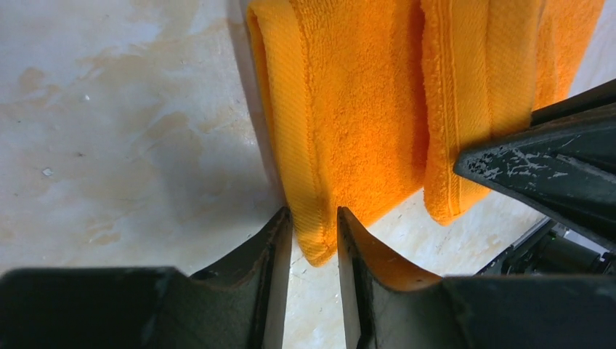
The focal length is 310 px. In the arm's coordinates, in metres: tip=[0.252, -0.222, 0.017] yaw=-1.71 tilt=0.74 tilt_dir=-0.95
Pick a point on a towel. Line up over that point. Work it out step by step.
Towel: at (401, 80)
Spot straight below the gripper: (313, 215)
Error right in the picture: about 0.051 m
Error up in the picture: about 0.060 m
Picture right, in the arm's axes = (cos(yaw), sin(yaw)) = (cos(-1.71), sin(-1.71)) = (-0.139, -0.990)
Picture up, in the arm's axes = (-sin(yaw), cos(yaw)) = (0.990, -0.139)
Move = error right * picture right + error up * picture up = 0.051 * (-0.139, -0.990) + 0.060 * (0.990, -0.139) = (0.052, -0.059) m
Target = tip + move = (0.252, -0.222) + (0.052, -0.059) = (0.304, -0.281) m
Length of the move = sqrt(0.052^2 + (-0.059)^2) = 0.079 m
Lined up before the move (within 0.02 m)? 0.079 >= 0.02, so no
